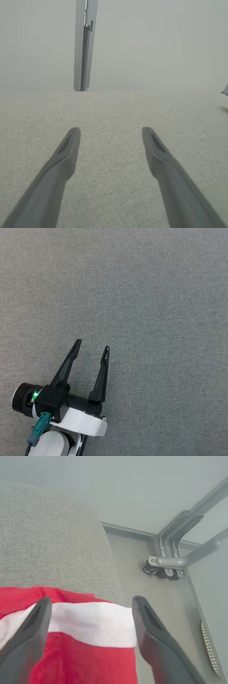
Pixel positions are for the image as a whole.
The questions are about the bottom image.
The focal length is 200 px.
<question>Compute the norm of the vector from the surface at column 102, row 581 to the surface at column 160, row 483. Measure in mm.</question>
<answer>About 411 mm</answer>
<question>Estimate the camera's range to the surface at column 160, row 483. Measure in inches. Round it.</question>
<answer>About 24 in</answer>
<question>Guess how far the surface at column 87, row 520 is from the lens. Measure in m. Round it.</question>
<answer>About 0.38 m</answer>
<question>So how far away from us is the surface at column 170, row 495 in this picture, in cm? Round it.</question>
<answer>About 64 cm</answer>
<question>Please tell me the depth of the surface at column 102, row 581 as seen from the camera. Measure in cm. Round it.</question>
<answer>About 32 cm</answer>
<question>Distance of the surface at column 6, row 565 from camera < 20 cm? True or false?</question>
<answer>False</answer>
